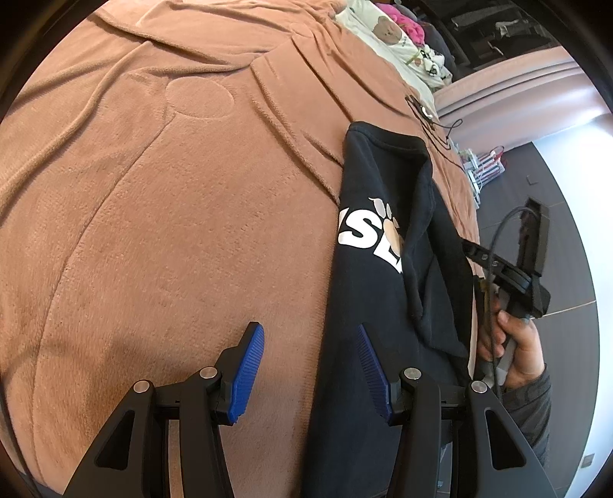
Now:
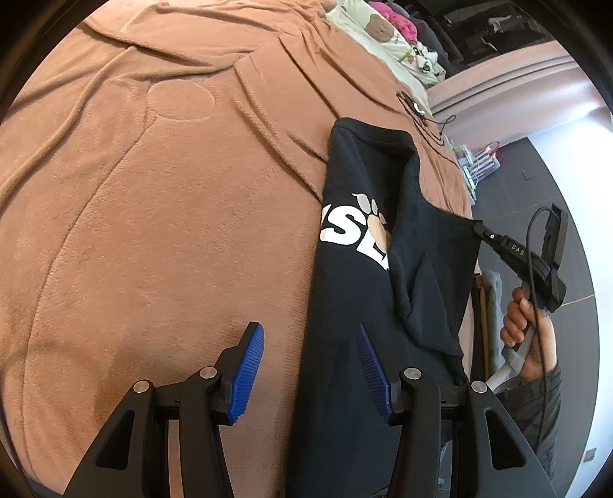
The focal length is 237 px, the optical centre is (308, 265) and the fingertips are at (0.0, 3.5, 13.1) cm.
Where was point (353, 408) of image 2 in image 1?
[367, 407]
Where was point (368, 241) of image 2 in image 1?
[384, 245]
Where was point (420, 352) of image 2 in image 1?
[429, 353]
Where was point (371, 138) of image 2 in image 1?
[385, 142]
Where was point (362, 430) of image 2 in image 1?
[374, 429]
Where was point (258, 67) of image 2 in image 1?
[273, 67]
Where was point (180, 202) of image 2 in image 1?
[201, 201]
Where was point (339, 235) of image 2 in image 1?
[357, 238]
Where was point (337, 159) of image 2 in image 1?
[353, 163]
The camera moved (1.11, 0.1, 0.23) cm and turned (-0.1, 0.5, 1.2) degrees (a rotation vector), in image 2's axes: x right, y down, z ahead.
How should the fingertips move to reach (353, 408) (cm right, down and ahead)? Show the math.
Match in image 1: (367, 407)
Lens distortion: too large to triangulate
Estimated depth ≈ 13.4 cm
Right of the camera ≈ 3.0 cm
Down from the camera ≈ 9.4 cm
Offset = (right, down, depth) - fingertips = (3.0, 9.4, 13.4) - (0.0, 3.5, 13.1) = (3.0, 5.9, 0.3) cm
Between the fingers? no
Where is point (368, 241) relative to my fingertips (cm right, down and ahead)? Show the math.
Match in image 1: (384, 245)
Lens distortion: too large to triangulate
Estimated depth ≈ 17.0 cm
Right of the camera ≈ 4.5 cm
Down from the camera ≈ -1.8 cm
Offset = (right, down, depth) - fingertips = (4.5, -1.8, 17.0) - (0.0, 3.5, 13.1) = (4.5, -5.3, 3.9) cm
Between the fingers? no
